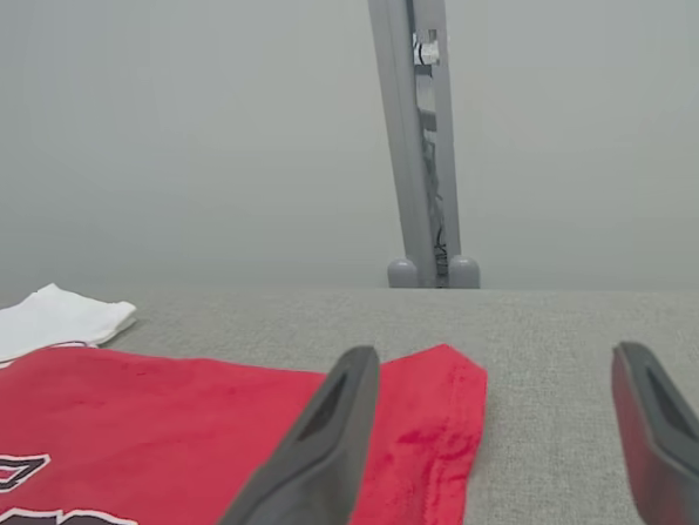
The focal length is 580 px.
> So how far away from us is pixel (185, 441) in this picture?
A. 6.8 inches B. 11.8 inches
B. 11.8 inches
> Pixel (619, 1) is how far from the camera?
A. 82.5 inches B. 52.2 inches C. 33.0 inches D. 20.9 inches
D. 20.9 inches
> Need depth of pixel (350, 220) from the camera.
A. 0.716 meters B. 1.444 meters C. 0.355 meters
A. 0.716 meters
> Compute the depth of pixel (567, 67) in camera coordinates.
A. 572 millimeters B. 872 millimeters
A. 572 millimeters
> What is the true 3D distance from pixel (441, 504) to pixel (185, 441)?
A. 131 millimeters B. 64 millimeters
A. 131 millimeters
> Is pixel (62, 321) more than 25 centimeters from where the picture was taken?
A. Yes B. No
A. Yes
